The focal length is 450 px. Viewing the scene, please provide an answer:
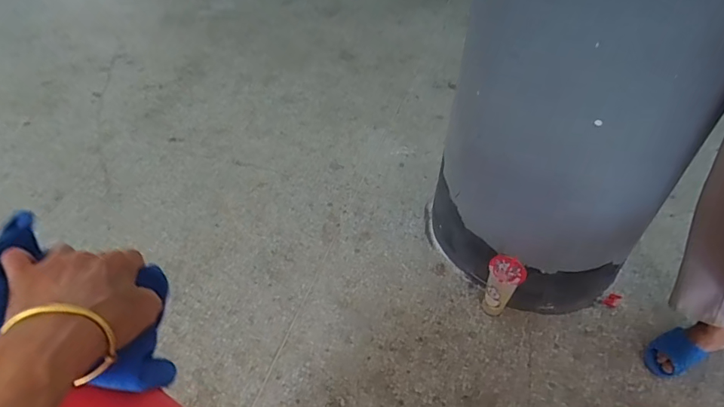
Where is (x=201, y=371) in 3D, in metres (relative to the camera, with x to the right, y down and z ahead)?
(-0.403, 0.424, 1.124)

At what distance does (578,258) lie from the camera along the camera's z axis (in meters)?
1.414

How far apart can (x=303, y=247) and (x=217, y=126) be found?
0.847m

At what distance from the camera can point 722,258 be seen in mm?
1094

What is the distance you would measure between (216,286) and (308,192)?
1.604ft

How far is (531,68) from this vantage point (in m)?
0.879

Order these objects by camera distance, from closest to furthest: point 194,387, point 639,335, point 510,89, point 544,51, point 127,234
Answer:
point 544,51 → point 510,89 → point 194,387 → point 639,335 → point 127,234

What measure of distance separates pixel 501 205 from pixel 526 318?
13.17 inches

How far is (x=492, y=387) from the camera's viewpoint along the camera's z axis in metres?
1.128

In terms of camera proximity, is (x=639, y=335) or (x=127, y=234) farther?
(x=127, y=234)

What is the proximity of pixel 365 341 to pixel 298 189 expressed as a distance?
673 mm

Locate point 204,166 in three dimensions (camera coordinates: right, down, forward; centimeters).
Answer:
(-61.7, -14.6, 175.1)

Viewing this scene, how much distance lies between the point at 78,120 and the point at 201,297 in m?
1.243

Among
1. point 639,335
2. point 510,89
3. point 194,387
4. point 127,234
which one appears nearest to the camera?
point 510,89

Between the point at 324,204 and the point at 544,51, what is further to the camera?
the point at 324,204

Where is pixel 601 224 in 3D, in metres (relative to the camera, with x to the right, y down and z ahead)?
(0.701, 0.061, 1.307)

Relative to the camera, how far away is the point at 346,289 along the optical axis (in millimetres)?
1327

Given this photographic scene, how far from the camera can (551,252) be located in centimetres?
139.6

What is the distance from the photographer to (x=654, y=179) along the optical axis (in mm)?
1159

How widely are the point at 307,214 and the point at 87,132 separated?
1125 mm

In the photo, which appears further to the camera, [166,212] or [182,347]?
[166,212]

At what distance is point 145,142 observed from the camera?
1.837 metres

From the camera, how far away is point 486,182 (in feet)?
4.114
